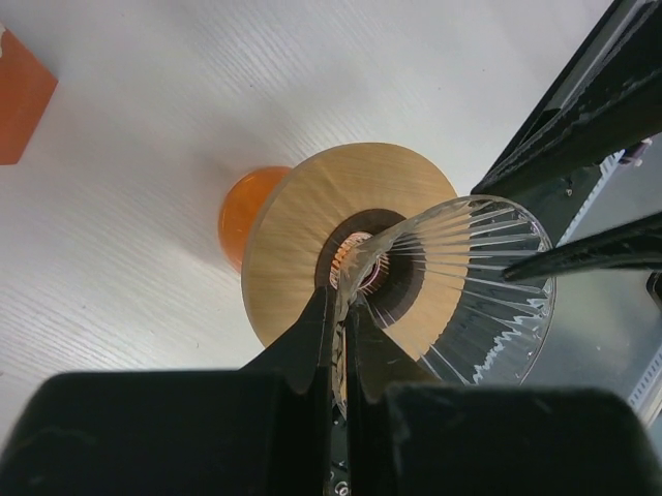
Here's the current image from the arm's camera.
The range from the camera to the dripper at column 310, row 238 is 169 mm.
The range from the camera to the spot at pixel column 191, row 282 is 290 mm.
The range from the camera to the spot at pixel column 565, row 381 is 33 mm.
